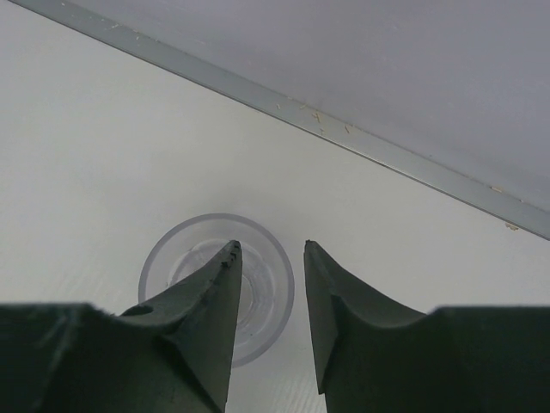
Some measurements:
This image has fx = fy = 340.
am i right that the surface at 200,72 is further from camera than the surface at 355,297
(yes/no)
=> yes
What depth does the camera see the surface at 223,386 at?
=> Approximately 9.5 cm.
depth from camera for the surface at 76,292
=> Close to 19.4 cm.
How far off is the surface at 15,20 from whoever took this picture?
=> Maybe 25.1 cm.
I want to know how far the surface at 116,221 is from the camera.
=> It's roughly 21.1 cm from the lens.
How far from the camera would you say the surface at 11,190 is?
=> Somewhere near 20.9 cm.
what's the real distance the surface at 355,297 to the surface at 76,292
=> ~17.8 cm
